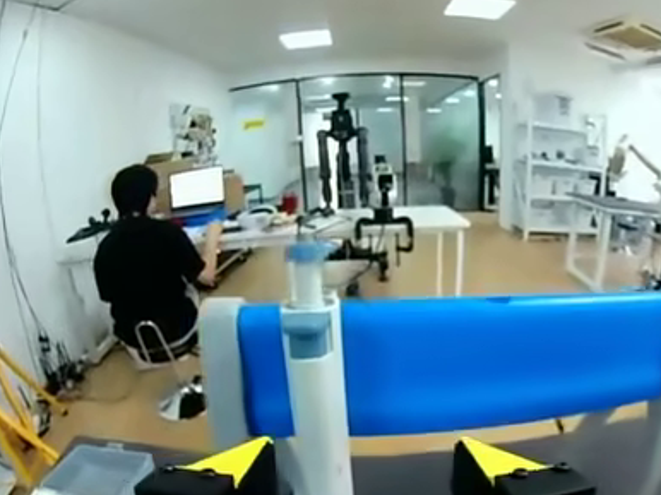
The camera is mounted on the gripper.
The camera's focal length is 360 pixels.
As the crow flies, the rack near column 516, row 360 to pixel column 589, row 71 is 526 cm.
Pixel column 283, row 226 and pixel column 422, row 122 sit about 437 cm from each other.
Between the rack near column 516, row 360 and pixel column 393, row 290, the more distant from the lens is pixel column 393, row 290.
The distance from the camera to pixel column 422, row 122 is 534 cm.
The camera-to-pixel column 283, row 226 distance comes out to 175 cm.
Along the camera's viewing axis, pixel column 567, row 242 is 372 cm out.
